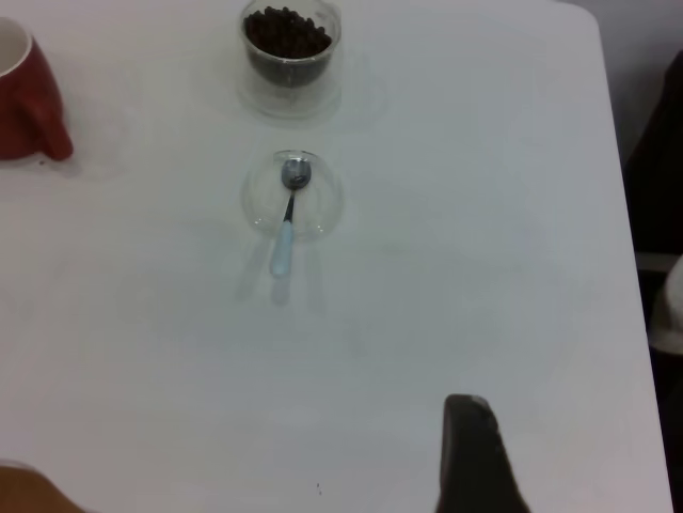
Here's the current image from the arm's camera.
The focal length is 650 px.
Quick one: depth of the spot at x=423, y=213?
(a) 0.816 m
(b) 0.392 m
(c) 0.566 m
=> c
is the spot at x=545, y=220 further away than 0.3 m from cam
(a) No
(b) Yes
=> b
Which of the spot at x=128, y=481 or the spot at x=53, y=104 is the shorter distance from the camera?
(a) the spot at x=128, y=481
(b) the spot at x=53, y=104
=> a
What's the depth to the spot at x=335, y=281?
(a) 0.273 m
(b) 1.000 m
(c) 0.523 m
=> c
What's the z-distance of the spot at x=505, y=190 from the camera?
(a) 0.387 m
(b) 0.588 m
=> b
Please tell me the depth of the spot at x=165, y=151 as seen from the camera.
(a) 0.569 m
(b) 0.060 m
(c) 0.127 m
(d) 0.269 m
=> a
